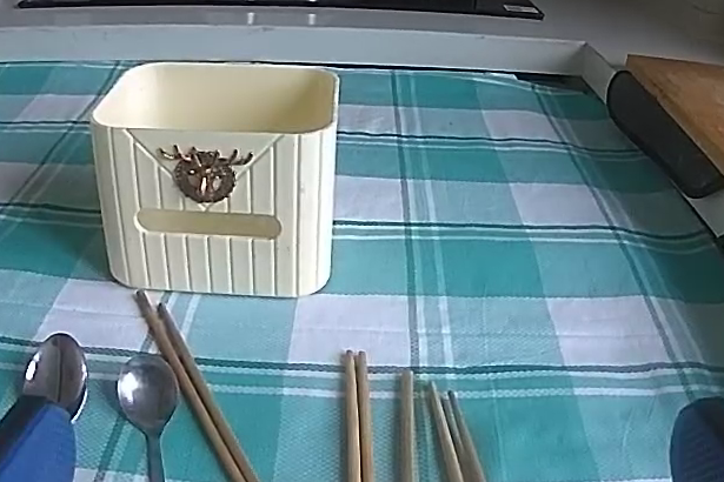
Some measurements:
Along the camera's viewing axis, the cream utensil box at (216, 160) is 45 cm out.
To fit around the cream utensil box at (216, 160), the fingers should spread 16 cm.
